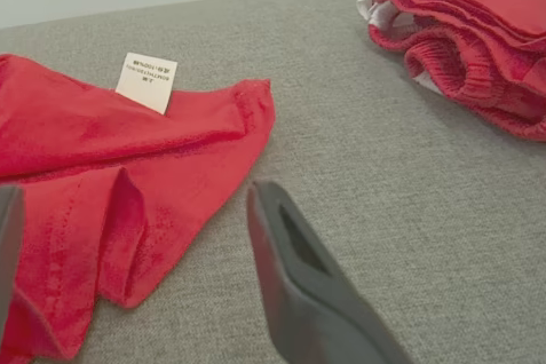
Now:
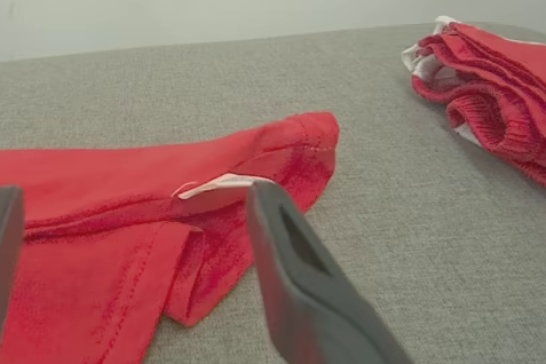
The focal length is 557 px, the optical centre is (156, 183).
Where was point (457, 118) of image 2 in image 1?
[416, 66]
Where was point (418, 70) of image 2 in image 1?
[374, 18]
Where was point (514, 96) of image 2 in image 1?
[474, 38]
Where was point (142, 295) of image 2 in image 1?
[77, 282]
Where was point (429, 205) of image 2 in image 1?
[389, 161]
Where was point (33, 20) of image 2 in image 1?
out of view
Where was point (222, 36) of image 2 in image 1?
out of view
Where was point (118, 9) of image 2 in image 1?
out of view
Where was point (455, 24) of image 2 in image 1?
out of view
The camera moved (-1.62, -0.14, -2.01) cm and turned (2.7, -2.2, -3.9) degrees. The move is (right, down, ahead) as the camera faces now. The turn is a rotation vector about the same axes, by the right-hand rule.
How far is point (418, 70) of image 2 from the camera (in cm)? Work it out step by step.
Match in image 1: (374, 18)
Lens distortion: small
With the camera's turn undone = (374, 18) rotated by (-2.7, 2.2, 3.9) degrees = (406, 60)
Parallax in x = 406 − 418 = -12 px
Pixels from centre = 406 − 156 = 250 px
Depth = (focal length × move right − pixels from centre × move ahead) / parallax = (557 × (-1.62) − 250 × (-2.01)) / (-12) = (-902.34 − (-502.5)) / (-12) = -399.84 / (-12) = 33.3 cm
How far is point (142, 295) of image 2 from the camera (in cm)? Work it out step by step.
Match in image 1: (77, 282)
Lens distortion: small
With the camera's turn undone = (77, 282) rotated by (-2.7, 2.2, 3.9) degrees = (91, 304)
Parallax in x = 91 − 142 = -51 px
Pixels from centre = 91 − 156 = -65 px
Depth = (focal length × move right − pixels from centre × move ahead) / parallax = (557 × (-1.62) − (-65) × (-2.01)) / (-51) = (-902.34 − 130.65) / (-51) = -1032.99 / (-51) = 20.3 cm
